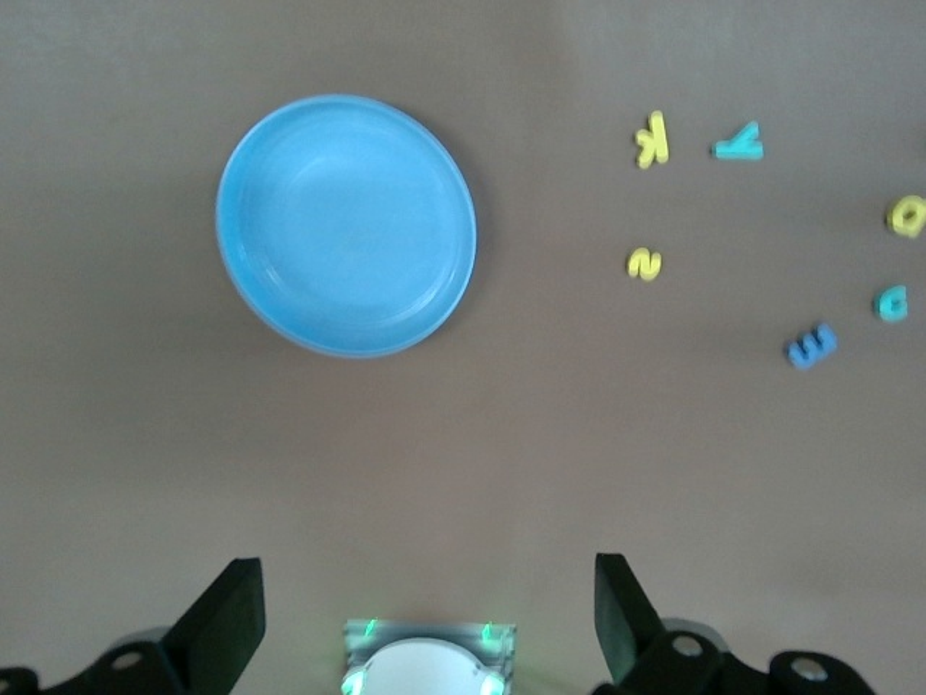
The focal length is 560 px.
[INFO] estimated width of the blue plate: 196 mm
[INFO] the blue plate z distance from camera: 439 mm
